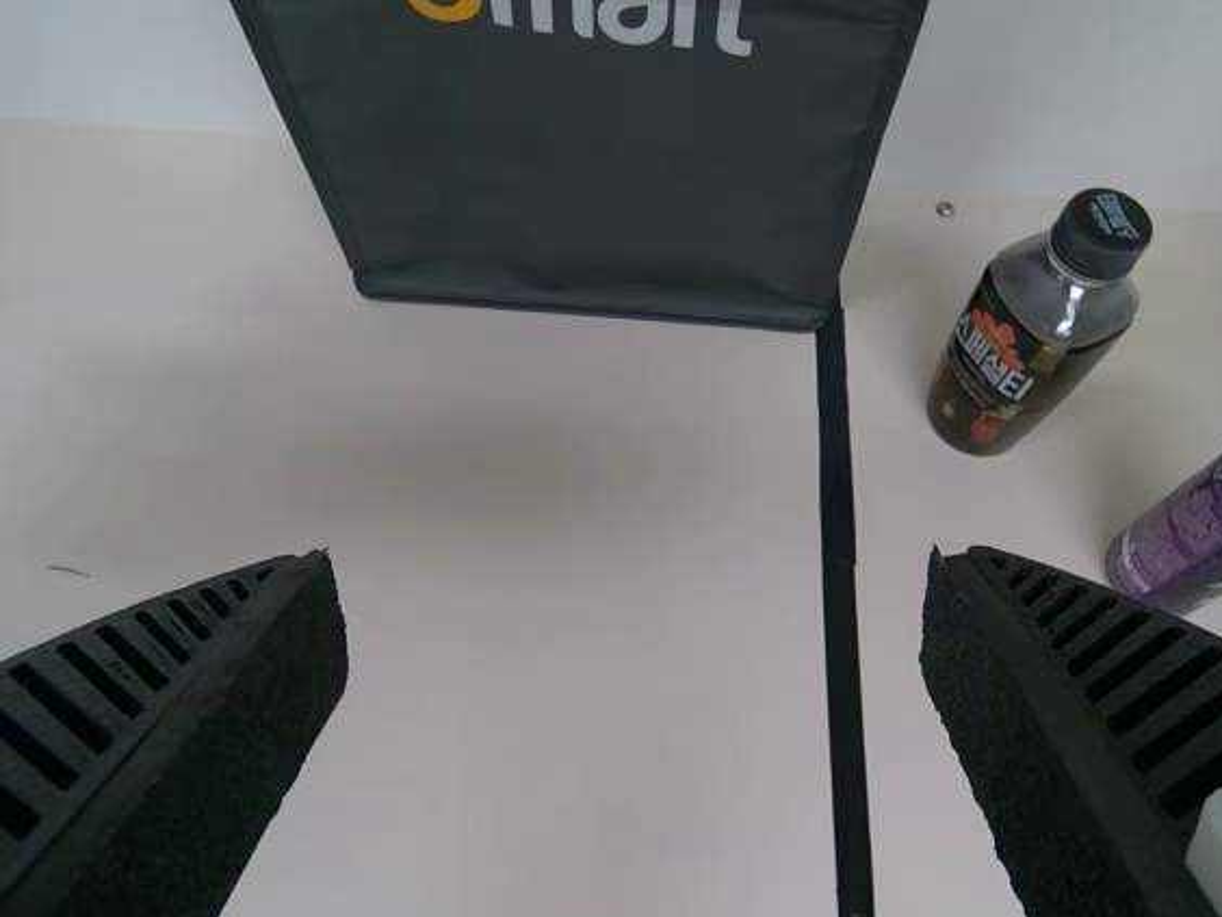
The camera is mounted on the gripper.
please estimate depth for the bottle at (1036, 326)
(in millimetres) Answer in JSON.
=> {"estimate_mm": 409}
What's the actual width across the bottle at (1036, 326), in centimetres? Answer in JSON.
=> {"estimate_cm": 7.4}
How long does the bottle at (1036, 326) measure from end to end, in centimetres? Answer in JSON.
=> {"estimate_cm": 16.7}
